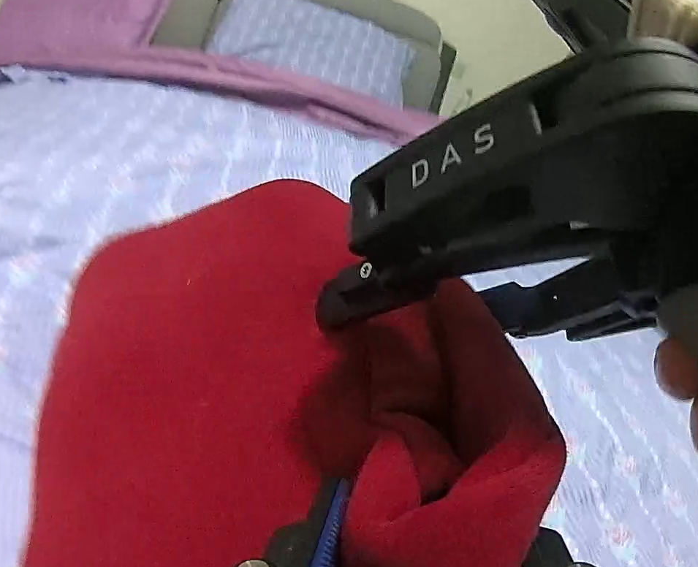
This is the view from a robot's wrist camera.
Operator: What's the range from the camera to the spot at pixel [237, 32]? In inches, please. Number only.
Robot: 52.4
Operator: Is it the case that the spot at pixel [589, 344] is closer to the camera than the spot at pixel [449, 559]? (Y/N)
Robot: N
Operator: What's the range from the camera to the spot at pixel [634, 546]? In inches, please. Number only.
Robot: 8.7
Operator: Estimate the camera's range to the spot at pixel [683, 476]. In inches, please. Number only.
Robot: 11.6
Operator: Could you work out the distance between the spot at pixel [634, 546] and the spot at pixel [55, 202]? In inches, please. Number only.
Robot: 20.6
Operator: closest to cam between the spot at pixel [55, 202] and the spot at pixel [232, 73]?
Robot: spot at pixel [55, 202]
